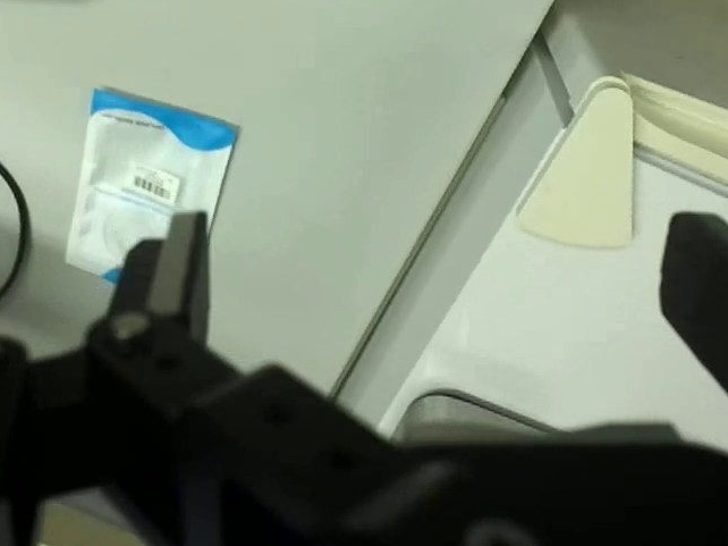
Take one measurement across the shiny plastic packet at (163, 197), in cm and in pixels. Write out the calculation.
True span ≈ 13.6 cm
Endpoints: (78, 175), (214, 211)
Span in pixels = √((214 − 78)² + (211 − 175)²) = 141 px
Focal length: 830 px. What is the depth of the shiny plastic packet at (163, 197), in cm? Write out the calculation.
Depth = focal length × true span / span in pixels = 830 × 13.6 / 141 = 80.1 cm
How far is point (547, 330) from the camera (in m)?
0.617
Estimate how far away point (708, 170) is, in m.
0.550
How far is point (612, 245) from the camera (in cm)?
57.5
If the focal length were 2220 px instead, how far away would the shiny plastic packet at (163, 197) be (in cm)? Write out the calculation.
Depth = focal length × true span / span in pixels = 2220 × 13.6 / 141 = 214.1 cm
